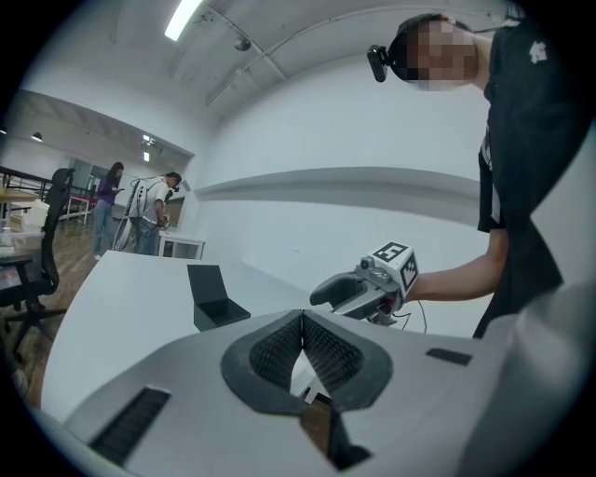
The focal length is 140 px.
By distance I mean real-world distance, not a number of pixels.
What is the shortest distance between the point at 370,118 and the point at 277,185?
0.82 meters

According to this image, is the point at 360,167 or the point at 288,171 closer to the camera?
the point at 360,167

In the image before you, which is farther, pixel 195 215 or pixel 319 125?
pixel 195 215

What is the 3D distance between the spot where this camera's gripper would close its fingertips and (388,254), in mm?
200

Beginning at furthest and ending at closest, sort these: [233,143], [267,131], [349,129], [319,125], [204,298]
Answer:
1. [233,143]
2. [267,131]
3. [319,125]
4. [349,129]
5. [204,298]

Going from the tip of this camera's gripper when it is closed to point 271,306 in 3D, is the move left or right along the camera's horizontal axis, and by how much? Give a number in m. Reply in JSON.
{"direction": "left", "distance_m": 0.127}

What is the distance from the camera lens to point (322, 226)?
87.1 cm

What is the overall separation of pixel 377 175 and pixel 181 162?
143.02 inches

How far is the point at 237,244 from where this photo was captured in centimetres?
130.9

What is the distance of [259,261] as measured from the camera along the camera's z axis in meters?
1.12

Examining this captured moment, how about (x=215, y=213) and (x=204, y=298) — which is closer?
(x=204, y=298)

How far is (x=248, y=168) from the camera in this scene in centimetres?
115.9

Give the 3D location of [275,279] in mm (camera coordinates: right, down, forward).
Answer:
(-169, 295, 963)

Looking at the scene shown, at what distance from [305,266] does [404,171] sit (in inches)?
30.09

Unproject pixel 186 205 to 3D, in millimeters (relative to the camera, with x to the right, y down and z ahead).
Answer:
(-1947, -571, 2028)

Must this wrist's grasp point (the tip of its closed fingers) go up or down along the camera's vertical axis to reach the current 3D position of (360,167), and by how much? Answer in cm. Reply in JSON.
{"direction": "up", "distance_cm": 41.0}

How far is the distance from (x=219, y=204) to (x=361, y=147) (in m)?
1.69

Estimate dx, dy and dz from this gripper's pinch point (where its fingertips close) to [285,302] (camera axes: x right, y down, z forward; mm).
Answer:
(-74, 258, 537)

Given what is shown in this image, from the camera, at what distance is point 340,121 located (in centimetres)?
73.1

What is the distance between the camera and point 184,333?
26.3 centimetres

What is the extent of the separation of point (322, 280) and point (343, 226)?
347mm

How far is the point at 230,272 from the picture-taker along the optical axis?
87.5 centimetres

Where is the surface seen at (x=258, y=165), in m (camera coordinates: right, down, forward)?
(-0.342, -0.614, 1.081)

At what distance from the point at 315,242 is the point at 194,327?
0.74 meters

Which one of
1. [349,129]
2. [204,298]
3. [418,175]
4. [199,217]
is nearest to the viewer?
[204,298]

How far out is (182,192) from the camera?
2404 millimetres

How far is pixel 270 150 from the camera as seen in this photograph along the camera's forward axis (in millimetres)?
1038
